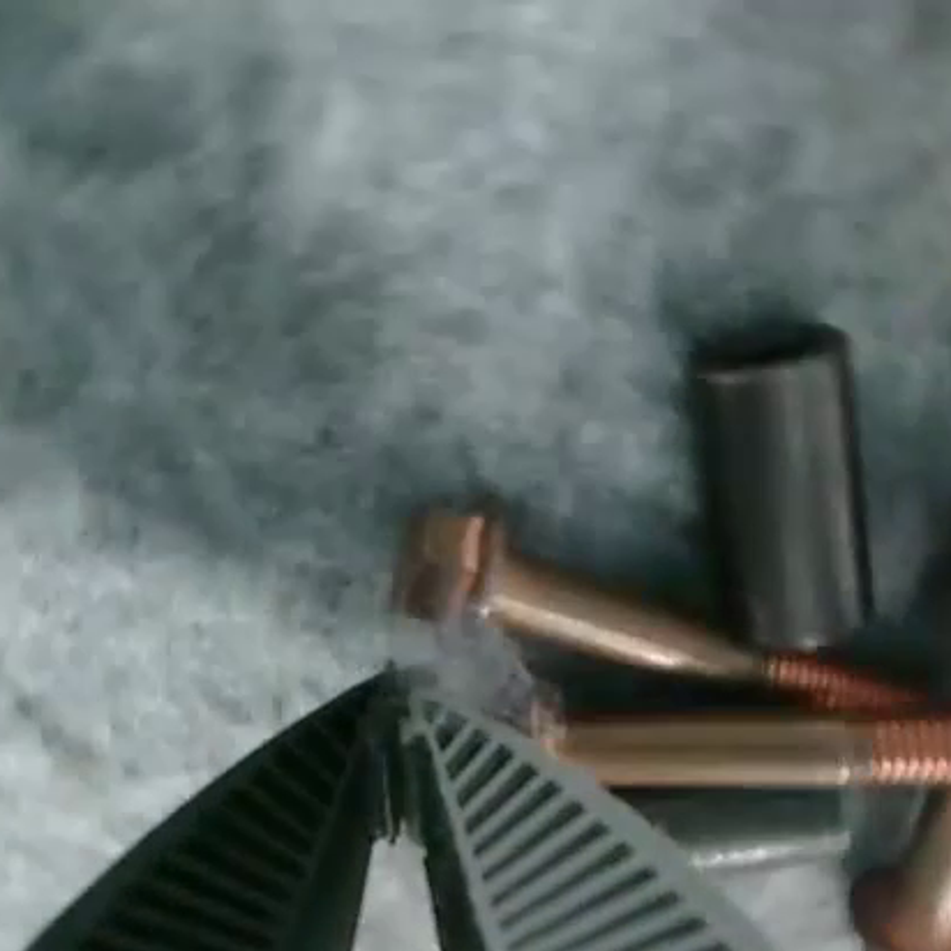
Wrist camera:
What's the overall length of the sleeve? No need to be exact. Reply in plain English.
39 mm, roughly.

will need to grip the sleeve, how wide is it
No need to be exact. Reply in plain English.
That'd be about 18 mm.

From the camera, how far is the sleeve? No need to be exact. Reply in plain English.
That's 118 mm.

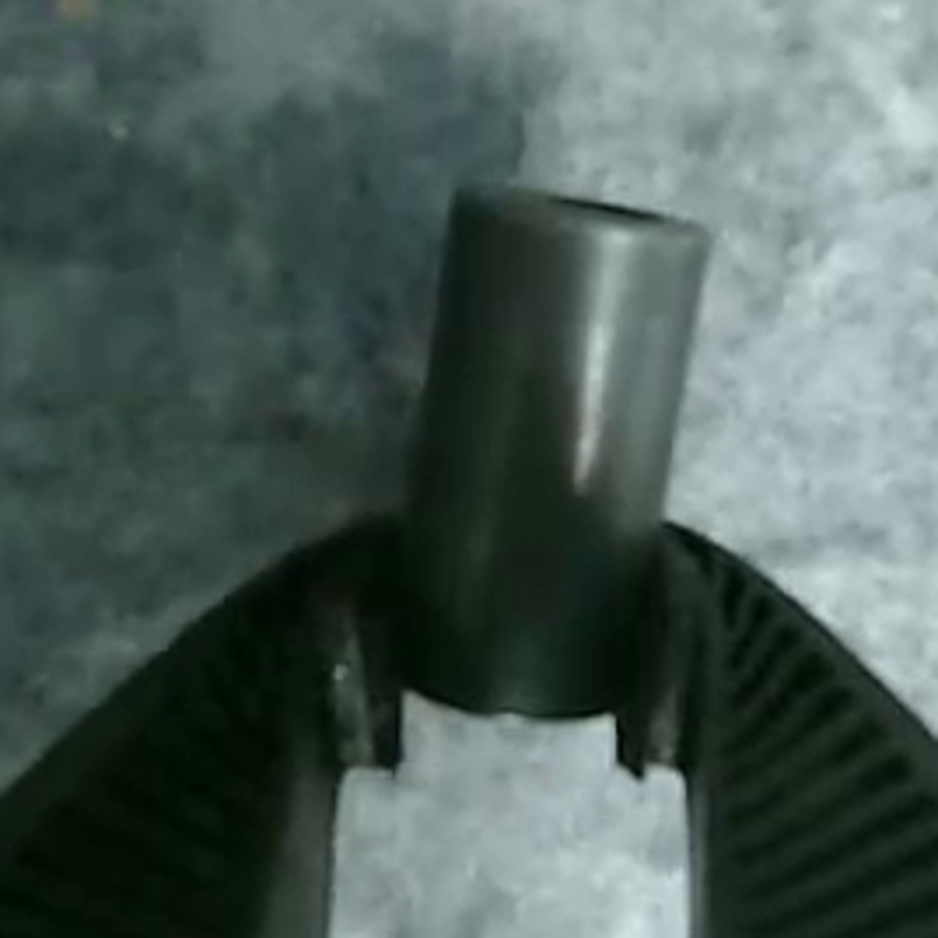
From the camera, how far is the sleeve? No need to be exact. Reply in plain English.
That's 111 mm.

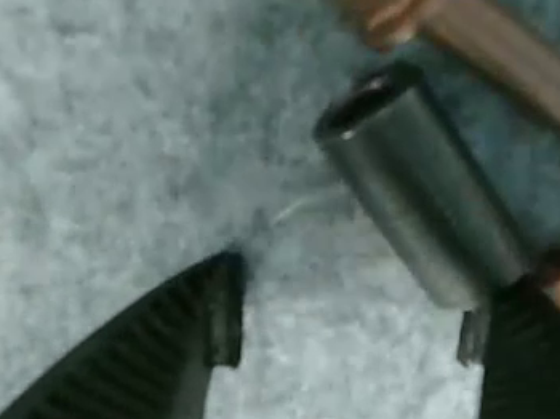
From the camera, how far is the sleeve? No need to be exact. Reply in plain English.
That's 108 mm.

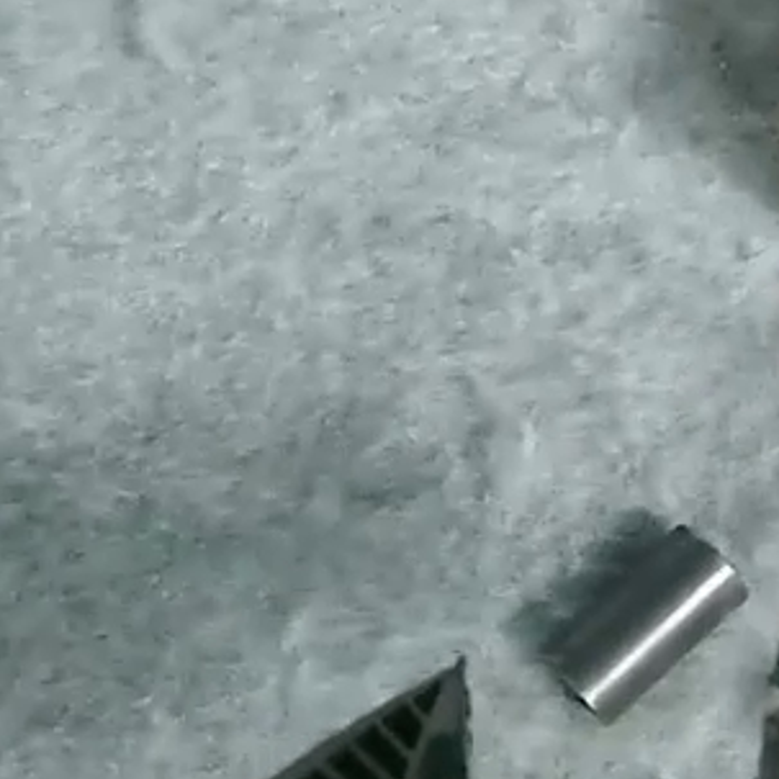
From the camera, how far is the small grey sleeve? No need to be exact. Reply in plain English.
That's 193 mm.

